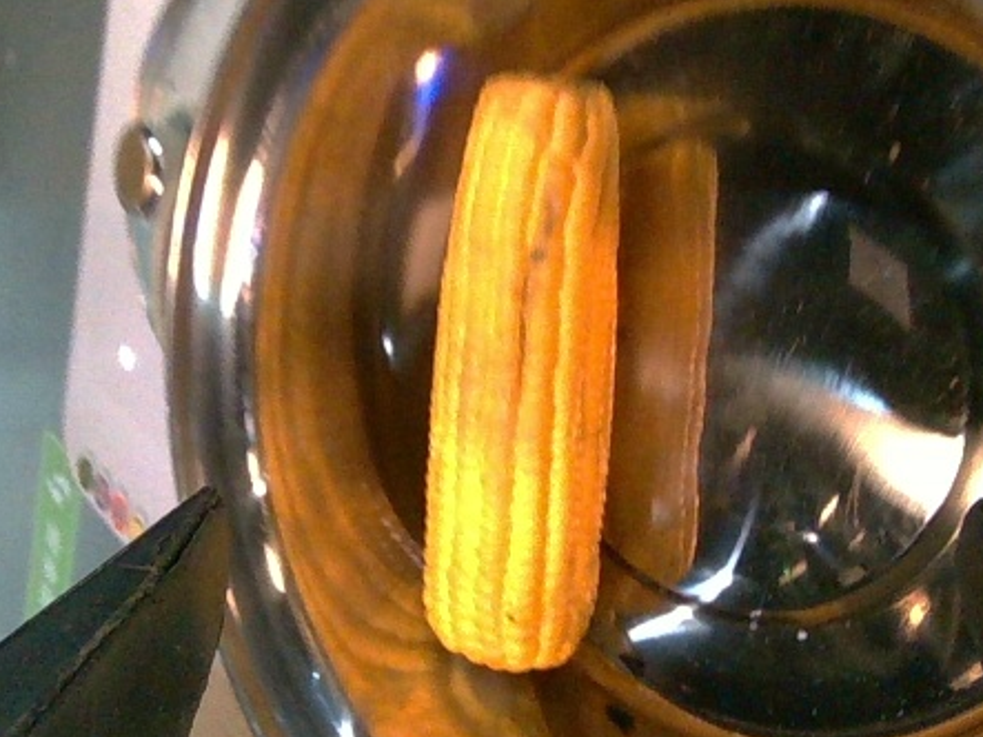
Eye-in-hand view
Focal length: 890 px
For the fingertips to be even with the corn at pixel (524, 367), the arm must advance 0.107 m.
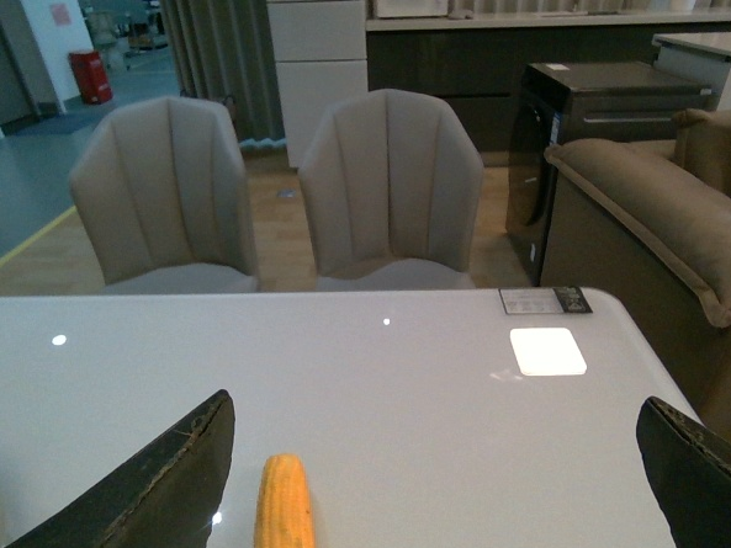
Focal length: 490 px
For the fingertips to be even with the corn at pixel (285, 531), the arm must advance 0.169 m.
